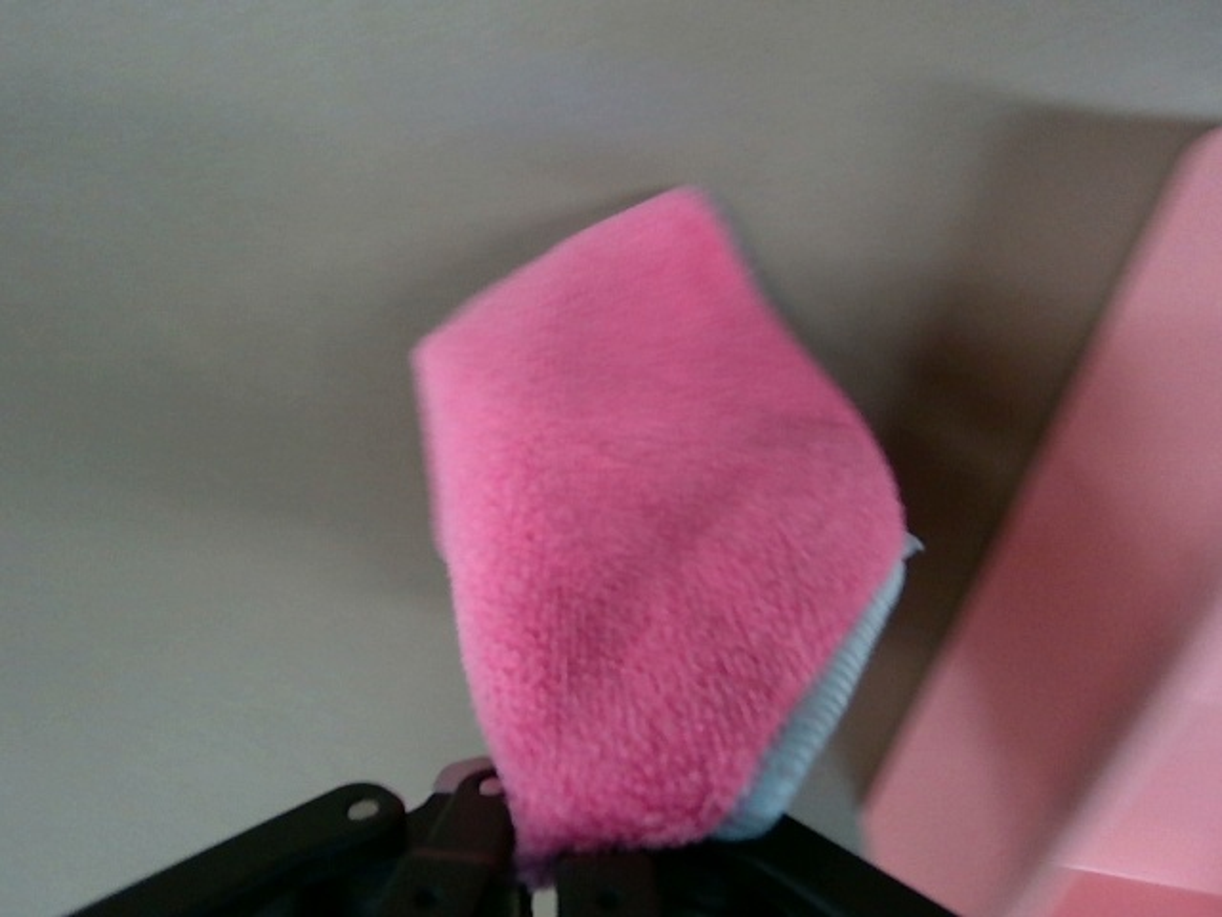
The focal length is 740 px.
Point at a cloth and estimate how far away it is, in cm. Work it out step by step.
Pixel: (652, 535)
Edges: (451, 588), (886, 463)
Size in pixels = sqrt((886 - 451)**2 + (588 - 463)**2) = 453 px
True size ~ 8.7 cm
Distance = focal length * true size / size in pixels = 740 * 8.7 / 453 = 14.2 cm
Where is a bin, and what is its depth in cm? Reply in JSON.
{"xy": [1129, 612], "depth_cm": 19.7}
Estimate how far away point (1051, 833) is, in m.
0.21
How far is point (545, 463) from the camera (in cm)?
15.3
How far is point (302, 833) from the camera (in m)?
0.10
